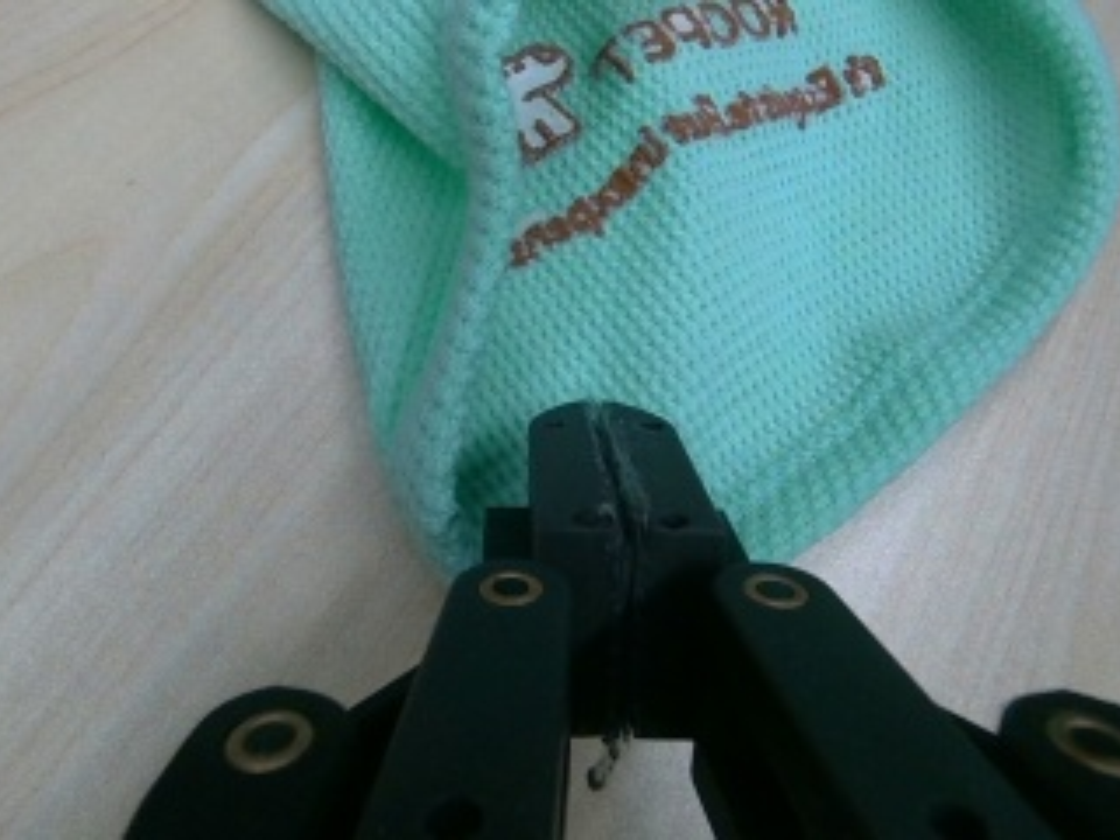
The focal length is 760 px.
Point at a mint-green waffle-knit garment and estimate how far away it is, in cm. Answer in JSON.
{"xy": [733, 215], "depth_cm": 10.8}
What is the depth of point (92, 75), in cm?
12.7
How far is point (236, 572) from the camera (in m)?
0.105
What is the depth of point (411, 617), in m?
0.105
